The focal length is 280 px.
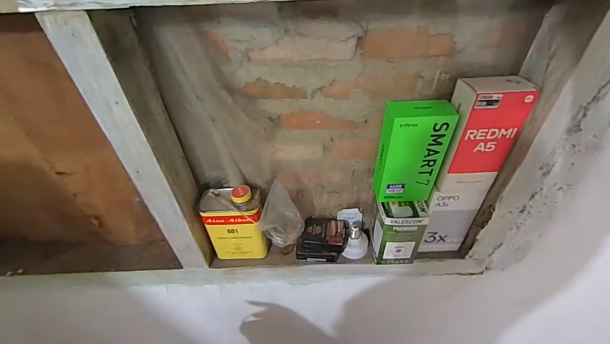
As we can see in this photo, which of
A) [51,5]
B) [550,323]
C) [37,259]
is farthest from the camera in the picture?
[550,323]

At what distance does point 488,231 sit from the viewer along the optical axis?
55.3 centimetres

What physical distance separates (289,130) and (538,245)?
769 millimetres

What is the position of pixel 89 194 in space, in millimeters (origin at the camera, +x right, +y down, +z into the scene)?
(-444, 46, 582)

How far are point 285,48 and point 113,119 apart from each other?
267mm

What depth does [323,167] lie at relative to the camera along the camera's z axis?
61.4cm

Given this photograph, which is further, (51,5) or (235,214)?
(235,214)

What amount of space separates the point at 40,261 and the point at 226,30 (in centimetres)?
71.3

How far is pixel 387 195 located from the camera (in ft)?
1.735

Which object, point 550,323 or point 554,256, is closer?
point 554,256

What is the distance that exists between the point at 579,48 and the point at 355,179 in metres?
0.407

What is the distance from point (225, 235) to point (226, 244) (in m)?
0.033

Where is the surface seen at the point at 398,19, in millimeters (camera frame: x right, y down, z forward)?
(140, -228, 424)

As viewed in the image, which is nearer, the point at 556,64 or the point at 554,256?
the point at 556,64

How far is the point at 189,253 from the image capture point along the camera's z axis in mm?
590

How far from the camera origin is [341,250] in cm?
60.0

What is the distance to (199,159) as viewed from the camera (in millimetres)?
548

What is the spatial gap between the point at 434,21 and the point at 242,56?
0.978 ft

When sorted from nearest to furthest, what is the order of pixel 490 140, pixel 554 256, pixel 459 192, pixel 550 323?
pixel 490 140, pixel 459 192, pixel 554 256, pixel 550 323

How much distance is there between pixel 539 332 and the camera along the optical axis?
1633 millimetres

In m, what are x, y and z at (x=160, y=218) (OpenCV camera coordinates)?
(-0.264, 0.085, 0.517)

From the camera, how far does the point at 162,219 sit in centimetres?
52.0

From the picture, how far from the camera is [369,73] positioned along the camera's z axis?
1.551 feet
